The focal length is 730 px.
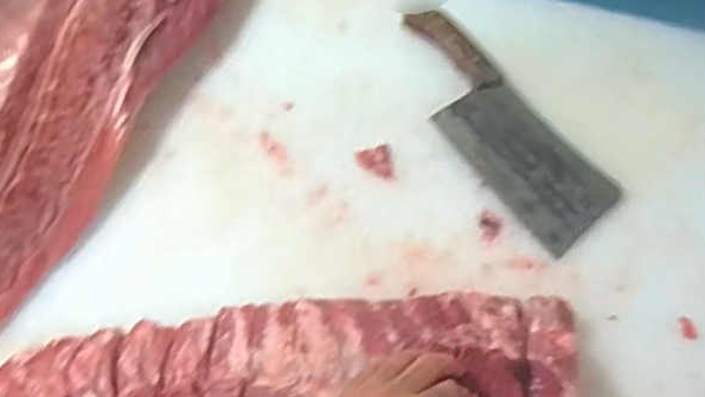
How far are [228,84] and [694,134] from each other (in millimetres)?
521

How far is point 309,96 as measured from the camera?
2.808ft

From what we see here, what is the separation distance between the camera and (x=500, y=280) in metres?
0.726

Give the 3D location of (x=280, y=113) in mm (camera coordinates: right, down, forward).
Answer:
(-74, -90, 848)

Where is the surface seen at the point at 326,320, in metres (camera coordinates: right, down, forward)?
(-0.022, 0.113, 0.671)

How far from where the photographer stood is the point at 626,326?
0.693m

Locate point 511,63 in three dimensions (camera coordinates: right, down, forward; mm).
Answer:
(182, -150, 833)

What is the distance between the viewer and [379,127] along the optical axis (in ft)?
2.713

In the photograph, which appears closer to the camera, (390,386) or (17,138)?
(390,386)

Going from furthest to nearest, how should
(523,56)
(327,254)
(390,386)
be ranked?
1. (523,56)
2. (327,254)
3. (390,386)

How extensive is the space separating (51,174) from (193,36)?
8.56 inches

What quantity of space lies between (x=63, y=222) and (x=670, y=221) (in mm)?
623

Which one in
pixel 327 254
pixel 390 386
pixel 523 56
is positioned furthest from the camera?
pixel 523 56

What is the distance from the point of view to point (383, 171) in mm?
807

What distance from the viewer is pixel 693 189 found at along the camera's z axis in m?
0.756

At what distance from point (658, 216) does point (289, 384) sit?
42.5 centimetres

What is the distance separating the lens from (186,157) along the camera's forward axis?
32.39 inches

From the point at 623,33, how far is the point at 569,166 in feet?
0.683

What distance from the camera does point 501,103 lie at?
809 mm

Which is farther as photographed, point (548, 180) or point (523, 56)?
point (523, 56)

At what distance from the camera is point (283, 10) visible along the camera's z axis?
2.946 ft

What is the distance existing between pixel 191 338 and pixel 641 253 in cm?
45.6
